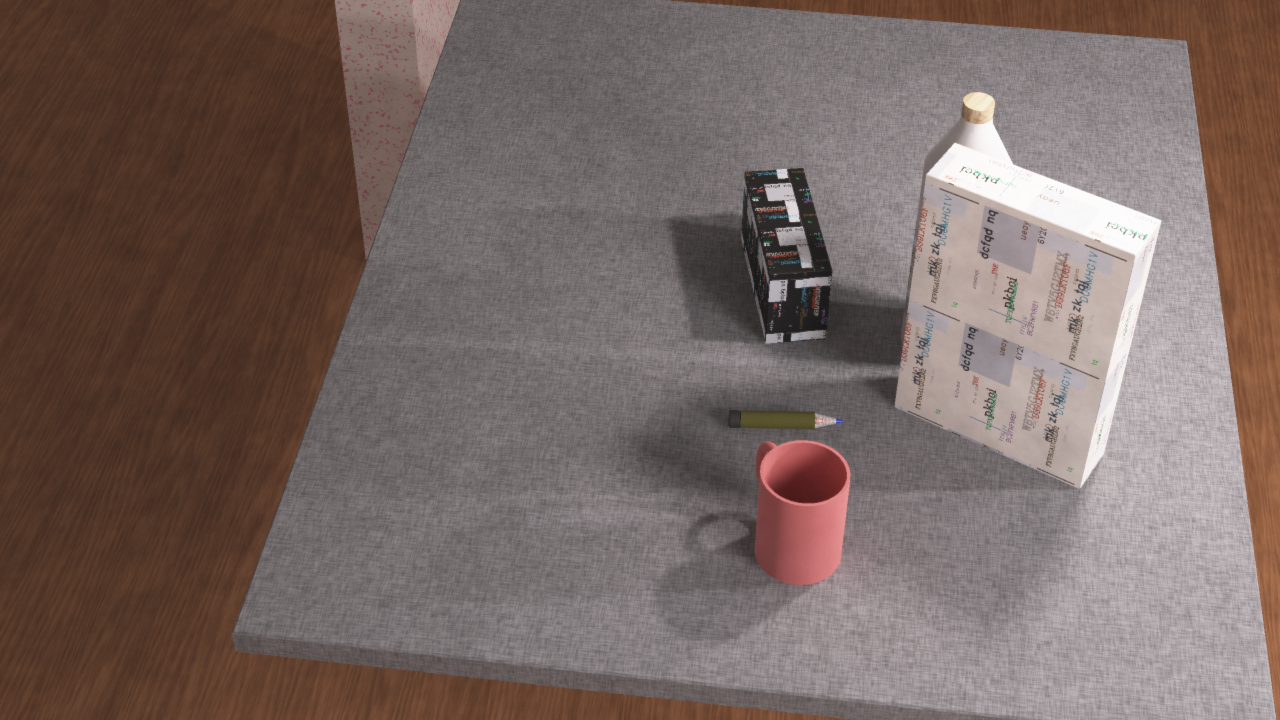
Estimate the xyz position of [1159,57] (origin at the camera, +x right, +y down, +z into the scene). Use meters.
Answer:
(0.660, -0.384, 2.451)

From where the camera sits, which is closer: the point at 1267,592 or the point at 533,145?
the point at 533,145

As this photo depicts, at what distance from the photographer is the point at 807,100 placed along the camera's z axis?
7.806 feet

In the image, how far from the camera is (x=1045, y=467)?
1917mm

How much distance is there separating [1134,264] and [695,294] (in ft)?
1.819

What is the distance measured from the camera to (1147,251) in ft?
5.695

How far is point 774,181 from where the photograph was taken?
210.3 cm

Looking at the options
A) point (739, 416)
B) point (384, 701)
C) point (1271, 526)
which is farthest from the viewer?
point (1271, 526)

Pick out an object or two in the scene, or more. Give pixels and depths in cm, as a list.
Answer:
- box [1021, 312]: 181.4 cm

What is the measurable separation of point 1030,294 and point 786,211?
0.354m

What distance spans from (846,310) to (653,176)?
313 mm

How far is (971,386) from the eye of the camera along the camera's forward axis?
1909 millimetres

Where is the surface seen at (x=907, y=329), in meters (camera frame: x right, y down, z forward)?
(0.265, -0.030, 1.913)

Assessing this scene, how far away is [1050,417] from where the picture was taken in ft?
6.144

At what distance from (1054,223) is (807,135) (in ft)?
2.093

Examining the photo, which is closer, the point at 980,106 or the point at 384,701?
the point at 980,106

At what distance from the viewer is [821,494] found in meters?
1.838

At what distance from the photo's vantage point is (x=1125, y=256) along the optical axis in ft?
5.599
